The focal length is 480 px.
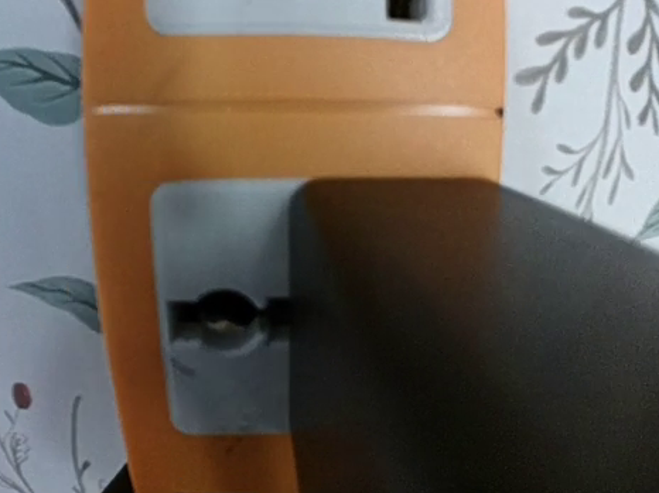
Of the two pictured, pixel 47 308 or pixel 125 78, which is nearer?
pixel 125 78

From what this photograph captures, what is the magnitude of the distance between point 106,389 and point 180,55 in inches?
3.12

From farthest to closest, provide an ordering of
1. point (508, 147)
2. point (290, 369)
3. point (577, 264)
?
point (508, 147) > point (290, 369) > point (577, 264)

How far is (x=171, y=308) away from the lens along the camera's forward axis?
5.4 centimetres

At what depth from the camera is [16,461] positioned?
0.102 meters

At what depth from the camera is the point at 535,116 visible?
8.3 cm

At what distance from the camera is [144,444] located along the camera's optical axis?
0.194ft

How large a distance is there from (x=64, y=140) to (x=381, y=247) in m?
0.070

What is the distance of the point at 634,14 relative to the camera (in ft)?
0.256

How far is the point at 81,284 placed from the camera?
0.288ft

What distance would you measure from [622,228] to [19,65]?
12.7 centimetres

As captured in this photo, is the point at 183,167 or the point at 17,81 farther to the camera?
the point at 17,81

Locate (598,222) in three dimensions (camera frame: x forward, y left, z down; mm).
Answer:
(90, -56, -4)

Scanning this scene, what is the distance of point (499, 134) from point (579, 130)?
0.141 feet

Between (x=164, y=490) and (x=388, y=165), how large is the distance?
55 millimetres

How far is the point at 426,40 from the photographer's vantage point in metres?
0.049

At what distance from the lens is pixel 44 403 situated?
96mm

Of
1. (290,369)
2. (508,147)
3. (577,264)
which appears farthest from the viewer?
(508,147)

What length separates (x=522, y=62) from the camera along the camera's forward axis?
0.263 feet

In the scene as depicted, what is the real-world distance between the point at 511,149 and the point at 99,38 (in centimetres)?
7.2

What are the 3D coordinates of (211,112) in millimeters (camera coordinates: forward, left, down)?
(48, 12, -14)

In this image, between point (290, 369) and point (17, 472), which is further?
point (17, 472)

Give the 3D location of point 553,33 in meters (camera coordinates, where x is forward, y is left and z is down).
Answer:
(0.079, -0.043, -0.039)
